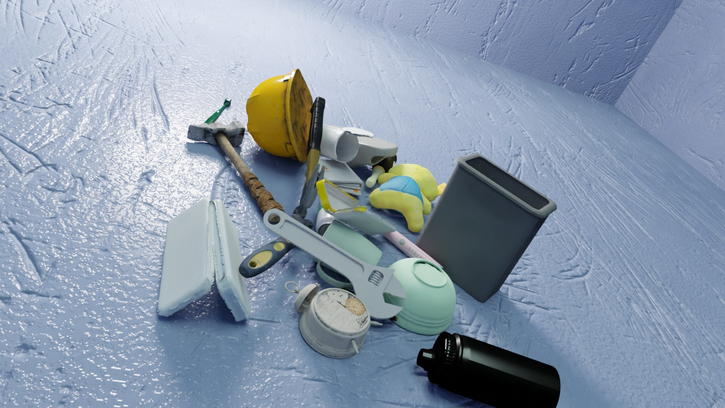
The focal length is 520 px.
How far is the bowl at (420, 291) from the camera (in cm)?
90.9
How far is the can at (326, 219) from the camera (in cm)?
100.9
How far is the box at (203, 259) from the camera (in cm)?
78.4
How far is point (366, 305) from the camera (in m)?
0.846
